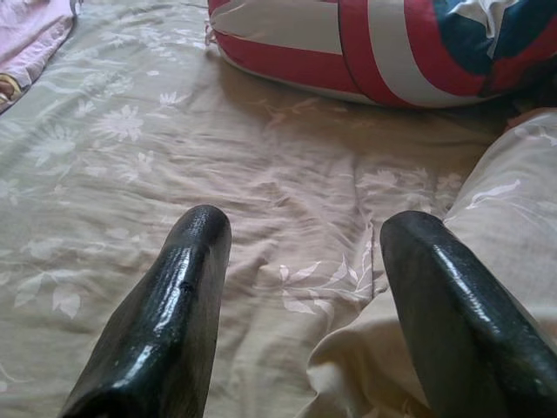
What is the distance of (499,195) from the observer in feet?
1.26

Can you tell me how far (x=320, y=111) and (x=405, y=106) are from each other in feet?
0.47

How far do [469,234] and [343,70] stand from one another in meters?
0.32

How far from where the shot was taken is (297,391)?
293 mm

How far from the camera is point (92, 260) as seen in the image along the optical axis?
1.159 feet

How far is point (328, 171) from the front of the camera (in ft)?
1.61

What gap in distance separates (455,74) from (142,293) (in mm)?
572

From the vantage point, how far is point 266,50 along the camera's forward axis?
54.8cm

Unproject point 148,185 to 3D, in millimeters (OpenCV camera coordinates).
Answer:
(-166, -27, 433)

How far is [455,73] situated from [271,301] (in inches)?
16.90

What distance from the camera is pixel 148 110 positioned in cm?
53.3

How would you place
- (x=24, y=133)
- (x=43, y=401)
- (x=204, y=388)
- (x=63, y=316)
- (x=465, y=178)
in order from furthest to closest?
1. (x=465, y=178)
2. (x=24, y=133)
3. (x=63, y=316)
4. (x=43, y=401)
5. (x=204, y=388)

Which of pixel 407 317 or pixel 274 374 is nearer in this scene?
pixel 407 317

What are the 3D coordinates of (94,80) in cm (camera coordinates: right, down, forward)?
(-30.5, -20.6, 56.4)

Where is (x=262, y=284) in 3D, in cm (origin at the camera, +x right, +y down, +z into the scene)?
(-2.0, 8.0, 35.9)

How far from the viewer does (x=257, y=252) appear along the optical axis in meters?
0.38

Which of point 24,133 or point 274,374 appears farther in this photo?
point 24,133

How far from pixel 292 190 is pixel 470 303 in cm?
39.7

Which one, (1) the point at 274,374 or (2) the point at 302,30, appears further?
(2) the point at 302,30

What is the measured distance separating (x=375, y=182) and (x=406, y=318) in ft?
1.36

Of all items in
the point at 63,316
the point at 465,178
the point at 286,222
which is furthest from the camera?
the point at 465,178

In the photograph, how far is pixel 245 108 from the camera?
0.57 m

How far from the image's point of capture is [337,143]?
53.4 cm
